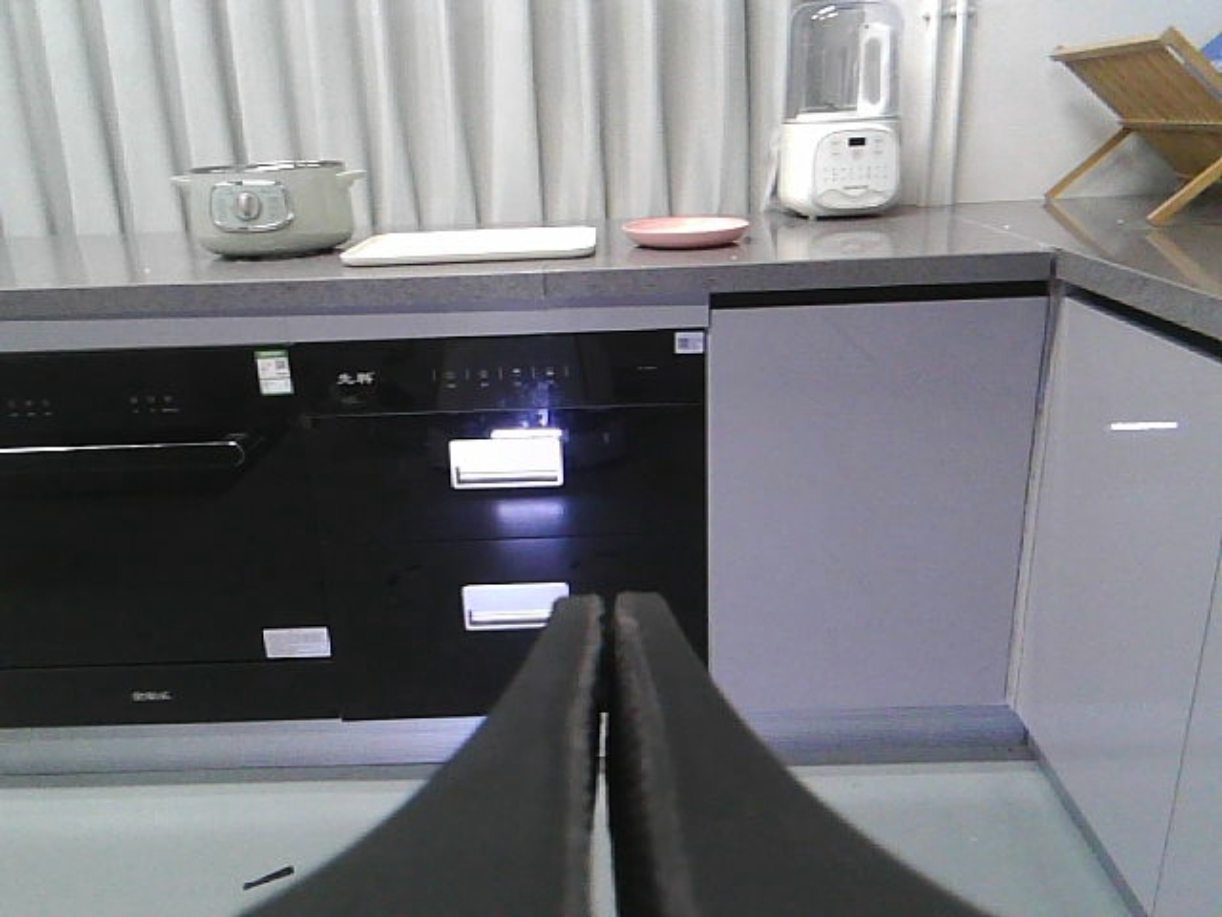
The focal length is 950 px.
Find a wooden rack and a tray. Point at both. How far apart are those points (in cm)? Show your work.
Wooden rack: at (1146, 115), depth ≈ 160.6 cm
Tray: at (468, 245), depth ≈ 145.4 cm
Difference across the image ≈ 114.7 cm
Depth difference = 160.6 - 145.4 = 15.2 cm
Total distance = √(difference across the image² + depth difference²) = √(114.7² + 15.2²) = 115.7 cm
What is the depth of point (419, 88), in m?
1.819
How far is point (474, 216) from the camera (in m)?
1.874
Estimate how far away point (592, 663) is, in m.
0.098
